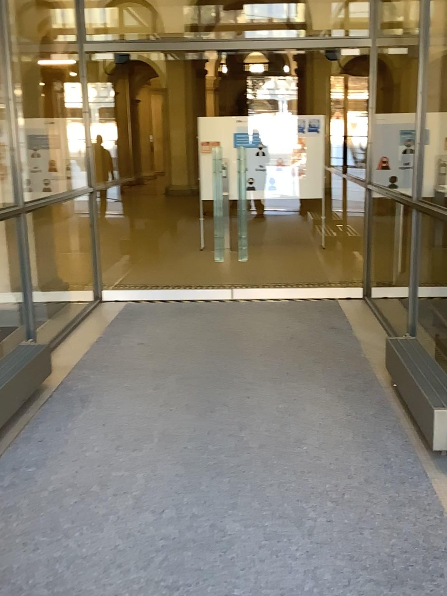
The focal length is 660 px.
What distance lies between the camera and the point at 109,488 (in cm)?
309

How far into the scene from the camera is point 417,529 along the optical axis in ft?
8.80

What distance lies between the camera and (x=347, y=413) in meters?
3.84

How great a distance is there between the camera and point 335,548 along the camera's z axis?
8.49 ft

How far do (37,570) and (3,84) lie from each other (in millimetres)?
3247

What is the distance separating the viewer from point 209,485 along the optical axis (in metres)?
3.10

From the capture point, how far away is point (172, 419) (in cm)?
384

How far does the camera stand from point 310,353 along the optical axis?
16.1 feet

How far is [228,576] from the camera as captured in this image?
2453 millimetres

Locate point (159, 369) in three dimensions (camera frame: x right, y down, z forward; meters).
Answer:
(-0.44, 0.49, 4.63)

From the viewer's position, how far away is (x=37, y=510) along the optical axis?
9.59ft

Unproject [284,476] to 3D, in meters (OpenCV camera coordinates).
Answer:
(0.29, 0.84, 3.16)

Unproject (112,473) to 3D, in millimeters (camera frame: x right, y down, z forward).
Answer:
(-528, 836, 3233)
